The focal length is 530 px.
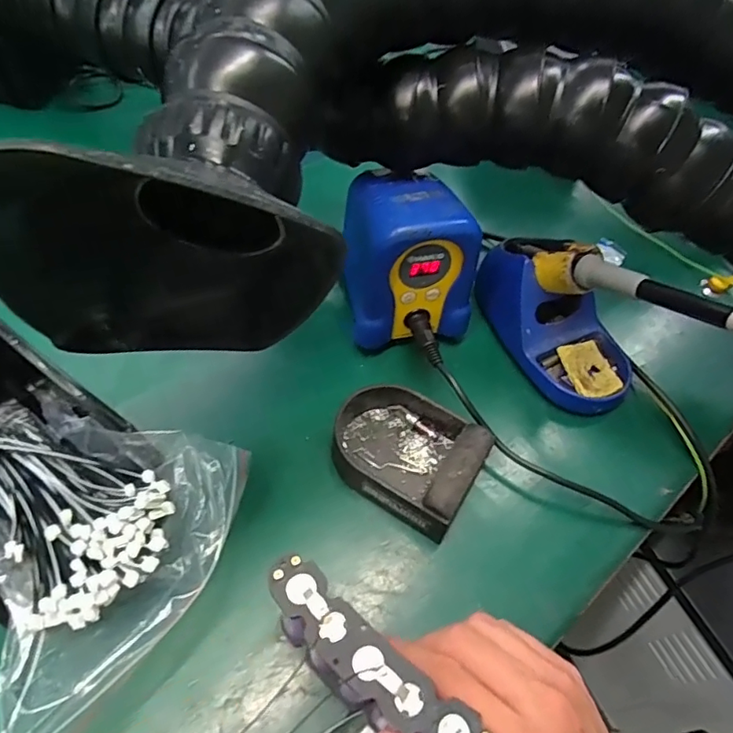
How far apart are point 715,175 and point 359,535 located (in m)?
0.32

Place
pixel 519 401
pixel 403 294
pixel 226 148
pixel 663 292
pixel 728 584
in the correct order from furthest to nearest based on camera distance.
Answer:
pixel 728 584 → pixel 519 401 → pixel 403 294 → pixel 663 292 → pixel 226 148

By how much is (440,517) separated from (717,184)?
0.27 metres

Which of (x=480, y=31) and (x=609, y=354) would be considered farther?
(x=609, y=354)

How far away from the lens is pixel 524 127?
342mm

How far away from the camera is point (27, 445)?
13.07 inches

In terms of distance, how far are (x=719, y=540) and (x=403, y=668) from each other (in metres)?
0.62

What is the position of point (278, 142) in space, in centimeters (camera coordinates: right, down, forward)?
(-3.8, -9.8, 23.1)

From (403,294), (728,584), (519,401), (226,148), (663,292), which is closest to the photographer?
(226,148)

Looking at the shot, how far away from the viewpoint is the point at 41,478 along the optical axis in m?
0.31

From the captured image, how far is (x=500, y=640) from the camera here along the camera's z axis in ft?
0.88

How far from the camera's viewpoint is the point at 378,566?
12.98 inches

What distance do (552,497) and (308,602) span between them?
199 mm

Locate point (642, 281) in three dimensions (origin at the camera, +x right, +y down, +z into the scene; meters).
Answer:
(0.178, -0.055, 0.342)

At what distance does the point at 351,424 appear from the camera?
38.3cm

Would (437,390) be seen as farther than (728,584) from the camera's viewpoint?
No

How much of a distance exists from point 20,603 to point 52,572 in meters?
0.02

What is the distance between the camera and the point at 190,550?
27.7 cm

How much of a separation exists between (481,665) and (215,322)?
0.23 meters

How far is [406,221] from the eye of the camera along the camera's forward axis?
345mm

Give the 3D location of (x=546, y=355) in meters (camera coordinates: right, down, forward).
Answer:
(0.147, -0.009, 0.431)

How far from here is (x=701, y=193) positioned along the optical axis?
1.122ft

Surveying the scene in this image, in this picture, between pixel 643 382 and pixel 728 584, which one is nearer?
pixel 643 382
